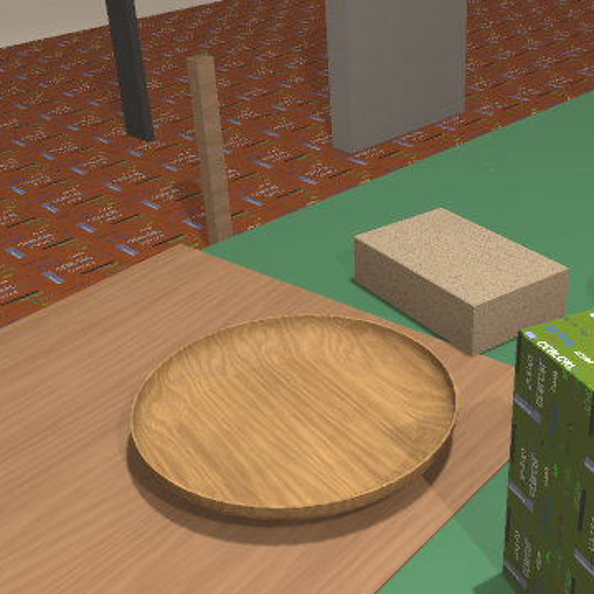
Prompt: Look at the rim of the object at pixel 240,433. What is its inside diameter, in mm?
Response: 220

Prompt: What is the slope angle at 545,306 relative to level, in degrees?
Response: 90

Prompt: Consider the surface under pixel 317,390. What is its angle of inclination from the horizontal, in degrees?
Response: 0

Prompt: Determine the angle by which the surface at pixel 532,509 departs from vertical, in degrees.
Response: 0

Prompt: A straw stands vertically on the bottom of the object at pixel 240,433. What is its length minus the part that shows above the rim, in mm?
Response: 25

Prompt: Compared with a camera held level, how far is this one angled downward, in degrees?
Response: 29

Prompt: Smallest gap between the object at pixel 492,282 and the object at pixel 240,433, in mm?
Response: 46

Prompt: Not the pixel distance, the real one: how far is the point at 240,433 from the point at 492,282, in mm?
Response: 234

